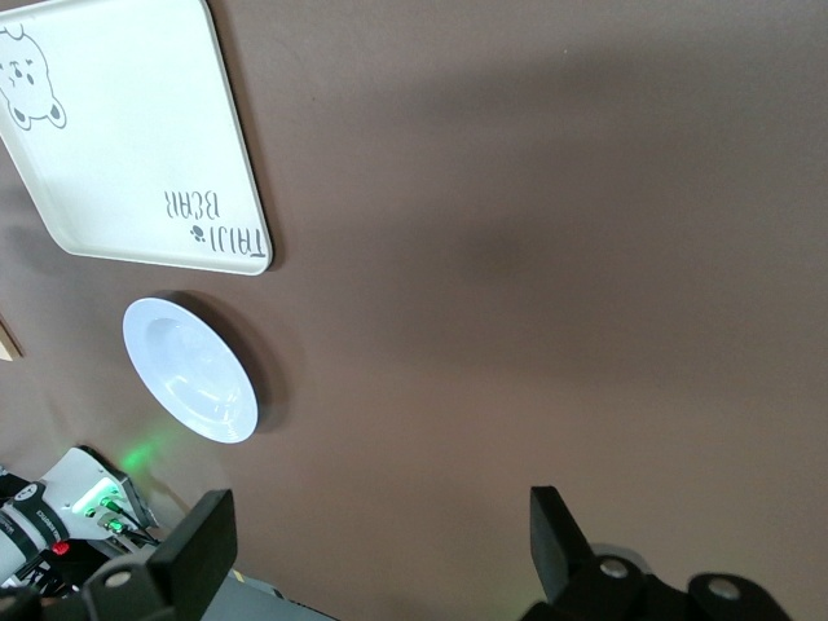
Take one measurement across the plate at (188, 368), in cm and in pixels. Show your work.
Real size ≈ 21.6 cm
Edge pixels: (133, 304), (247, 436)
Size in pixels = sqrt((247 - 133)^2 + (436 - 304)^2) = 174 px
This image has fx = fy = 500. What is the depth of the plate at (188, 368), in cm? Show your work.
Depth = focal length * real size / size in pixels = 500 * 21.6 / 174 = 62.1 cm
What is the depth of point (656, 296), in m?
0.354
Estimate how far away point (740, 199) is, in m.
0.303
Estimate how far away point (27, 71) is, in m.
0.533
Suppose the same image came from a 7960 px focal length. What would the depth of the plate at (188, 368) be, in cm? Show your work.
Depth = focal length * real size / size in pixels = 7960 * 21.6 / 174 = 988.1 cm
